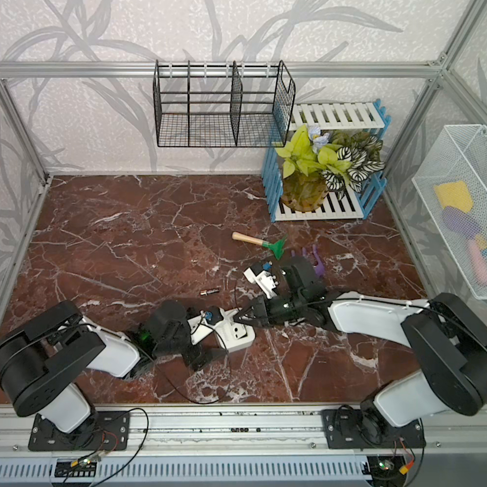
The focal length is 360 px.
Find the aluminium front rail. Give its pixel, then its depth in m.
(156, 430), 0.766 m
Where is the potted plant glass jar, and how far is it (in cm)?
(320, 165), 91.7 cm
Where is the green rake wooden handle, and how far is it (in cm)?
(276, 246), 104.5 cm
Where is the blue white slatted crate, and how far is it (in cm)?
(355, 202), 113.4 cm
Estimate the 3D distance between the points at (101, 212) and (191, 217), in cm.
28.6
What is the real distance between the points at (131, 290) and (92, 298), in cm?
10.3
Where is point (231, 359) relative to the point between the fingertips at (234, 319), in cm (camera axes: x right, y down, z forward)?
-0.7, 9.3, -0.3
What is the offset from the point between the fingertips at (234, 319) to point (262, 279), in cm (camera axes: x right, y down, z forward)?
6.4, -9.7, -1.1
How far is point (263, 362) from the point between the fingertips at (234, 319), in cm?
11.9
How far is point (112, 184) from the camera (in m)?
1.215
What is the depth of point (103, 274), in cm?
99.4
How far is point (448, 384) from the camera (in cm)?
45.3
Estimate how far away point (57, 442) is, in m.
0.732
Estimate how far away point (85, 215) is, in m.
1.130
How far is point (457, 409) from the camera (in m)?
0.459
